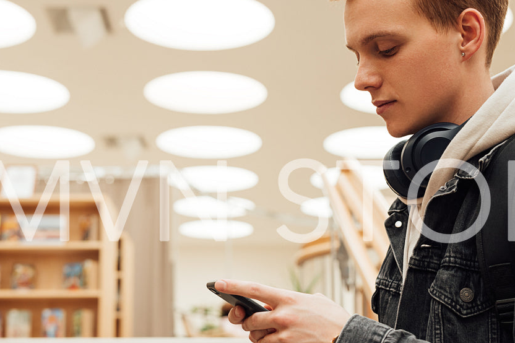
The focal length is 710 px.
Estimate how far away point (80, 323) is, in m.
6.789
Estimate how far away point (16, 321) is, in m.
6.660
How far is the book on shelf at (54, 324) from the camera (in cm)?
672.3
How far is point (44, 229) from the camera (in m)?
6.902
